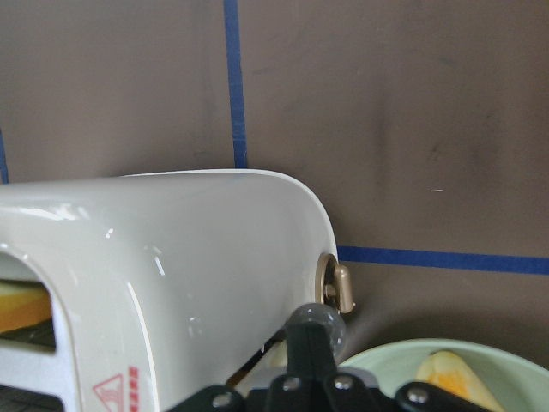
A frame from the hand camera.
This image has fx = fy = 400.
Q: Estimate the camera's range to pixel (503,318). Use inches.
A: 9.1
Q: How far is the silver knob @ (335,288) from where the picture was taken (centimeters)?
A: 22.0
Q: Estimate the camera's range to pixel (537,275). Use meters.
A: 0.221
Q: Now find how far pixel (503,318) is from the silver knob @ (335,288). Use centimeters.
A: 10.2
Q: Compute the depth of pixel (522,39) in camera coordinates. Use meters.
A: 0.204
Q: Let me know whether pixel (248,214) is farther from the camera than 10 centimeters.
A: yes
